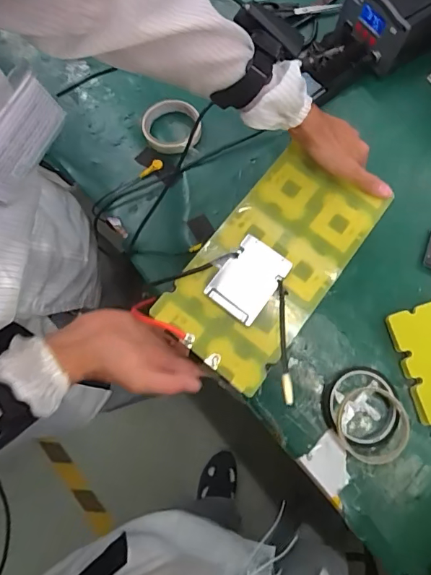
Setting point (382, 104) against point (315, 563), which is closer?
point (382, 104)

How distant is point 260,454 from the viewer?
4.064 ft

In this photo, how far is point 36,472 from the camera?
132.2cm

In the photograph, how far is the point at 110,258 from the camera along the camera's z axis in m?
0.868

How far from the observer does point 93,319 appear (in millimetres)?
468

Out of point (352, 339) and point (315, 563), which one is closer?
point (352, 339)

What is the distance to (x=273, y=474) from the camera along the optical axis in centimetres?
122.5

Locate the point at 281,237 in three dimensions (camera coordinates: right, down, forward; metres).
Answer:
(0.076, -0.061, 0.488)

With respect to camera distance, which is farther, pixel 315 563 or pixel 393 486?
pixel 315 563

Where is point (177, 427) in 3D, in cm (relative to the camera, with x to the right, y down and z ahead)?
(-8.7, 34.8, 128.6)

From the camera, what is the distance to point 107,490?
4.272 ft

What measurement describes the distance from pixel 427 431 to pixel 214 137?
0.497m

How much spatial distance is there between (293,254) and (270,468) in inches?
34.93

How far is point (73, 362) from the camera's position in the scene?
0.438m

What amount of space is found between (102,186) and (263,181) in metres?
0.294

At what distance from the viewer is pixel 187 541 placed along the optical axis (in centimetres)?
65.8

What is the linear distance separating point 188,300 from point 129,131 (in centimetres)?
35.9

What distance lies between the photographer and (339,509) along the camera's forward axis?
0.574 metres

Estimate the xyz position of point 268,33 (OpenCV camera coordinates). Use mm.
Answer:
(51, -246, 387)

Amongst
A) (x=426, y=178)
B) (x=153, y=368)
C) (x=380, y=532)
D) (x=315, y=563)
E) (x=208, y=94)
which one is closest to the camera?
(x=208, y=94)

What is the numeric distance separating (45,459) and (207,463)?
16.75 inches

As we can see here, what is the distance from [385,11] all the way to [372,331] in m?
0.471

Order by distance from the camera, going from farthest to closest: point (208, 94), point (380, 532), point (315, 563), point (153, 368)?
point (315, 563) > point (380, 532) > point (153, 368) > point (208, 94)
